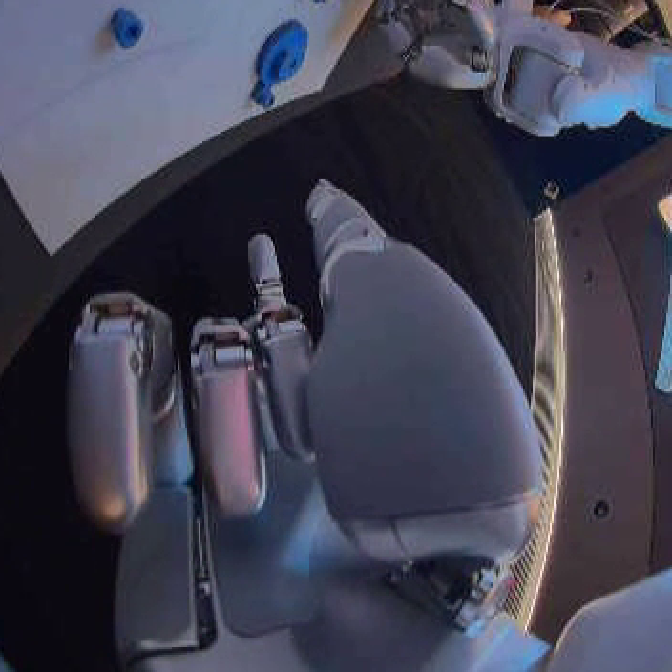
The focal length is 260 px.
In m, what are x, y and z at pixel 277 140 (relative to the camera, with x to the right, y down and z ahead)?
(-0.090, -0.237, 0.336)

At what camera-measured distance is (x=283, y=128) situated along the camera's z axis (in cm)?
34.1

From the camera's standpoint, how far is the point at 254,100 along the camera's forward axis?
0.695ft

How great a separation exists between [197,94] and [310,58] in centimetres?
16.1

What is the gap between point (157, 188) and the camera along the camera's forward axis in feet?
0.74

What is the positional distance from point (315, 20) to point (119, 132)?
0.21 m

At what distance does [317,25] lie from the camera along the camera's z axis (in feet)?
0.61

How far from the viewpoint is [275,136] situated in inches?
13.11

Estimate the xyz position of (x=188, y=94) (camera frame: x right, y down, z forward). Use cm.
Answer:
(-11.7, -14.6, 14.1)

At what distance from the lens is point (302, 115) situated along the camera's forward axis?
36.7 centimetres

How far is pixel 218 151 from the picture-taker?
0.878 ft

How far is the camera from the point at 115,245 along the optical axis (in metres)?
0.20

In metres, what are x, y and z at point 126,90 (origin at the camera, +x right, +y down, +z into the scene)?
(-0.130, -0.114, 0.094)

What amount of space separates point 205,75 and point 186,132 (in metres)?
0.05

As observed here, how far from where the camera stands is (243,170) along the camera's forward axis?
30.1 centimetres
